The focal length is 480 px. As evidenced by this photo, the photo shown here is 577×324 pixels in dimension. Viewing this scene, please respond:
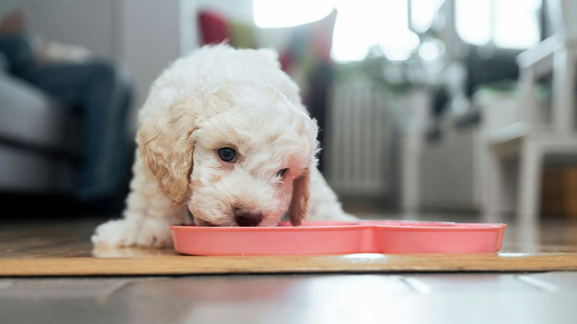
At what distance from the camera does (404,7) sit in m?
6.86

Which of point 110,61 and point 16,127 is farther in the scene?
point 110,61

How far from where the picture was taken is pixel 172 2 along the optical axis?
5492 mm

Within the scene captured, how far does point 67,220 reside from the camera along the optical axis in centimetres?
339

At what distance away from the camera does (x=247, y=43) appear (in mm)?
4176

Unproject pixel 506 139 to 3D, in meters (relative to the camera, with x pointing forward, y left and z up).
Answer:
(4.00, -1.83, 0.19)

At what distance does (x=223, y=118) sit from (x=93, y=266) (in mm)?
516

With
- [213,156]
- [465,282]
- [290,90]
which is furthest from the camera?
[290,90]

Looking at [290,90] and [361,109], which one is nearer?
[290,90]

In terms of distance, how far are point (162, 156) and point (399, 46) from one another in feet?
18.0

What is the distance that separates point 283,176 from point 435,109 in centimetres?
540

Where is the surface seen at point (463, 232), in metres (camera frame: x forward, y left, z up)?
(1.17, -0.43, -0.17)

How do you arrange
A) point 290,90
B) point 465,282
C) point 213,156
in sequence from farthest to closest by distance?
1. point 290,90
2. point 213,156
3. point 465,282

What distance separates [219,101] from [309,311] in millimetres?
712

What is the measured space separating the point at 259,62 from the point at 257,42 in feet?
8.39

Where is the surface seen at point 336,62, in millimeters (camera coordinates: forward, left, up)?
(6688, -670, 1402)

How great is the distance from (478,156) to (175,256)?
13.0 ft

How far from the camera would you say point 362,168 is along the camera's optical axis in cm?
691

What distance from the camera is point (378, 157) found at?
6.91 metres

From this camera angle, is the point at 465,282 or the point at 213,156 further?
the point at 213,156

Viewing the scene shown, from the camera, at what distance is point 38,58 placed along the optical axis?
12.8 feet

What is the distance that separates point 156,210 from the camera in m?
1.66

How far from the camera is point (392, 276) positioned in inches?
39.9
